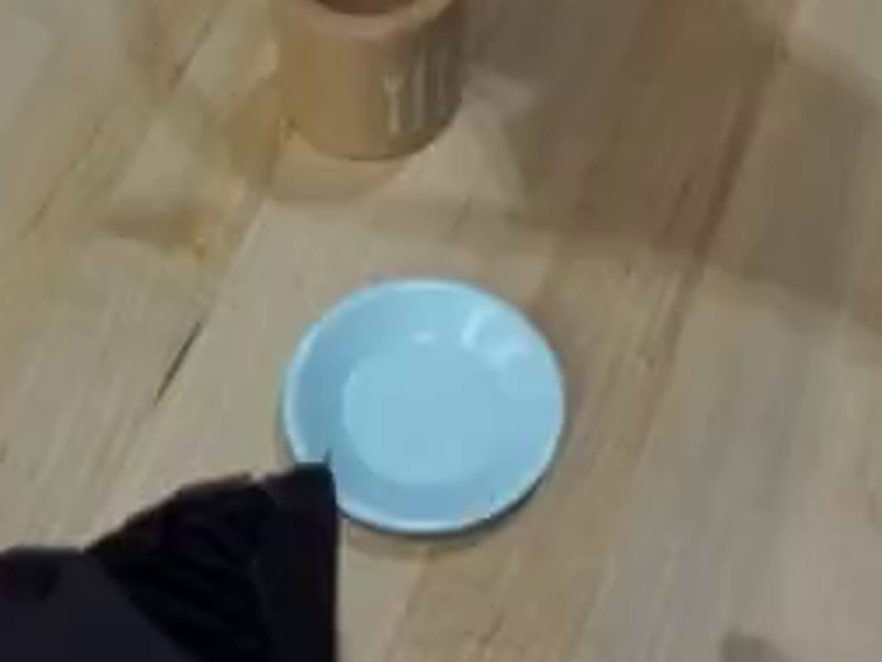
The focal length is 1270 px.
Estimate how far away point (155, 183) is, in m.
0.407
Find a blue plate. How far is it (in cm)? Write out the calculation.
Position in the image: (425, 404)
Opposite edges: (285, 406), (561, 406)
Size in pixels = 561 - 285 = 276 px
Real size ≈ 7.7 cm
Depth = focal length · real size / size in pixels = 1270 · 7.7 / 276 = 35.4 cm
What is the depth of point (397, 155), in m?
0.409
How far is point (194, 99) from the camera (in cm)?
42.2
